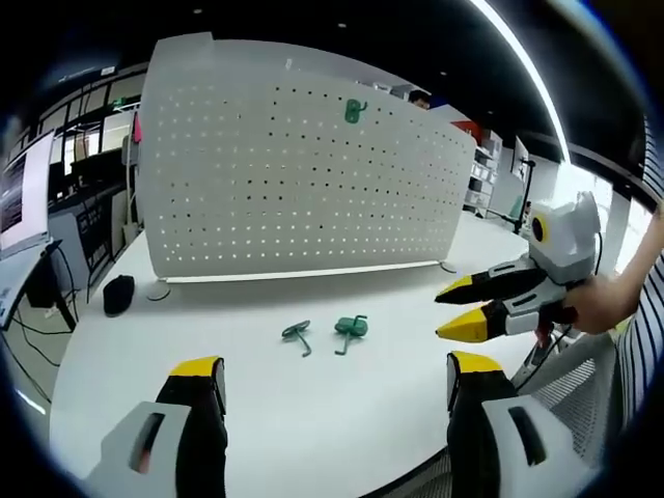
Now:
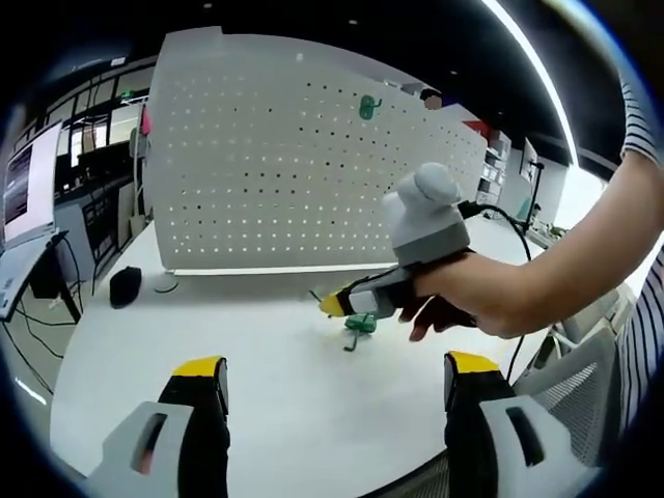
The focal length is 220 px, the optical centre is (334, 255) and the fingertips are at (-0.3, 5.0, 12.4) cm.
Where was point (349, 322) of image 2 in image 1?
[339, 326]
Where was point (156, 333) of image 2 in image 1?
[150, 340]
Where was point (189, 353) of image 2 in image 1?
[184, 356]
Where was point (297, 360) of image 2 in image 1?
[291, 364]
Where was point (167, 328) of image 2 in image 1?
[161, 335]
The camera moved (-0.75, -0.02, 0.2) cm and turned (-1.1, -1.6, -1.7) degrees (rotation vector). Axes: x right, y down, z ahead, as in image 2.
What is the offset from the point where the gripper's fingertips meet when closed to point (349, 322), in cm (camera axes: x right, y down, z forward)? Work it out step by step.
Match in image 1: (339, 326)
Lens distortion: small
Corrected for the turn = (339, 326) rotated by (1.1, 1.6, 1.7) degrees = (343, 322)
Parallax in x = 343 - 349 = -6 px, too small to triangulate
Depth ≈ 30.6 cm
Right of the camera ≈ 2.1 cm
Down from the camera ≈ 9.5 cm
Offset = (right, down, depth) - fingertips = (2.1, 9.5, 30.6) - (-0.3, 5.0, 12.4) = (2.4, 4.5, 18.2) cm
Would closing now pinch that exact spot? no
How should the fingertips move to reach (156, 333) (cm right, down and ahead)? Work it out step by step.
Match in image 1: (150, 340)
Lens distortion: too large to triangulate
Depth ≈ 21.4 cm
Right of the camera ≈ -24.5 cm
Down from the camera ≈ 10.7 cm
Offset = (right, down, depth) - fingertips = (-24.5, 10.7, 21.4) - (-0.3, 5.0, 12.4) = (-24.2, 5.7, 9.0) cm
Would closing now pinch that exact spot? no
